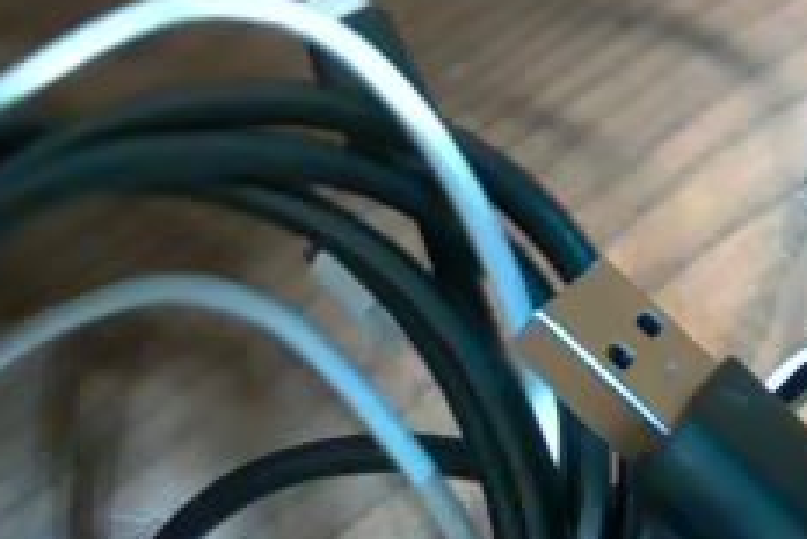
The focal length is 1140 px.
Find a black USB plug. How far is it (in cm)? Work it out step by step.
Location: (760, 505)
Edges: (668, 536), (791, 413)
Size in the image = sqrt((791 - 668)^2 + (536 - 413)^2) = 174 px
Actual size: about 1.4 cm
Distance from the camera = focal length * actual size / size in the image = 1140 * 1.4 / 174 = 9.2 cm
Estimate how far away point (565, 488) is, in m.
0.100
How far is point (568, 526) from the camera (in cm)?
9.9
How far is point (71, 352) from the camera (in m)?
0.141
